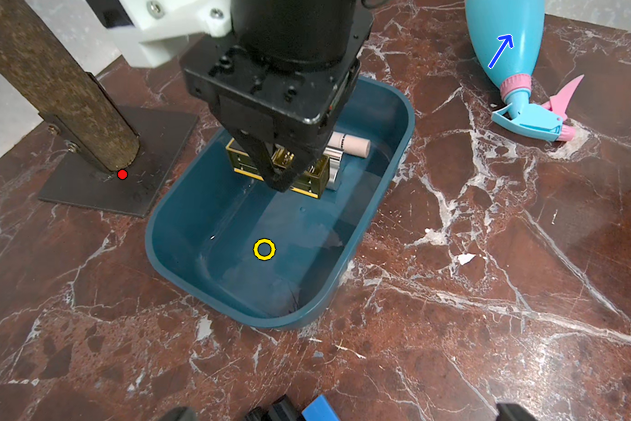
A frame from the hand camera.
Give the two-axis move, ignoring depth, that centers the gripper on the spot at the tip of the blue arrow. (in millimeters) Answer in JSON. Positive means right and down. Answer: {"right_mm": 185, "down_mm": -130}
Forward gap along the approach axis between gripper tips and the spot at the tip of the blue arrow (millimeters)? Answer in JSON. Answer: {"result_mm": 342}
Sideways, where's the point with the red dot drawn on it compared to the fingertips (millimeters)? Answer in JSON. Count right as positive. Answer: {"right_mm": -258}
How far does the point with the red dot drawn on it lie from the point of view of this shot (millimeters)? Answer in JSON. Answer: {"result_mm": 356}
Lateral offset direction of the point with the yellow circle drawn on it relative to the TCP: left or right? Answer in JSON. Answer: {"result": "left"}
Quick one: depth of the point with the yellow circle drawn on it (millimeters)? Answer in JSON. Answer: {"result_mm": 304}
